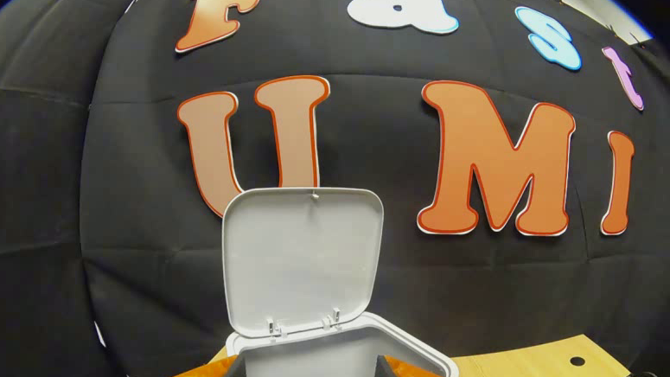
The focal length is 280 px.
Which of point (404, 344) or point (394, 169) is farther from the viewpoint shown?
point (394, 169)

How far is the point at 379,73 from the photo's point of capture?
1.662ft

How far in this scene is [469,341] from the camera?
21.77 inches

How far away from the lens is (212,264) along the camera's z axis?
582 mm

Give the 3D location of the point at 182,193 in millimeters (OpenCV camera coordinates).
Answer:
(-353, 2, 578)

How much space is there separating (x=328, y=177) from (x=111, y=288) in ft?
2.200

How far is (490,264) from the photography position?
520 mm

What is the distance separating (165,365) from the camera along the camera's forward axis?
0.565 m

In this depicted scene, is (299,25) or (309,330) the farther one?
(299,25)

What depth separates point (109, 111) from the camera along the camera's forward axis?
528 millimetres

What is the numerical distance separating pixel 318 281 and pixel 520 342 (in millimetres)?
671

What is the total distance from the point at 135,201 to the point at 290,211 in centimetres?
49.8

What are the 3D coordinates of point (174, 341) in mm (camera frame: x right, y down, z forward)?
(-464, 488, 583)

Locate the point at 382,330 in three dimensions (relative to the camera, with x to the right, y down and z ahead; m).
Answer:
(0.077, 0.241, 0.364)

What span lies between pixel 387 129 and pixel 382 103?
59 mm

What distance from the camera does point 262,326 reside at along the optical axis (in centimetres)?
32.3

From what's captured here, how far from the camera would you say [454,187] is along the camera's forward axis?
1.653 feet

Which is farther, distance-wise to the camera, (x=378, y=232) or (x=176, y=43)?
(x=176, y=43)

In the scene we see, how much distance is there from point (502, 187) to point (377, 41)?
1.375 ft

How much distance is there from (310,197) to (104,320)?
76.0 centimetres

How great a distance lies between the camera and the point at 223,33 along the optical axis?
0.540m
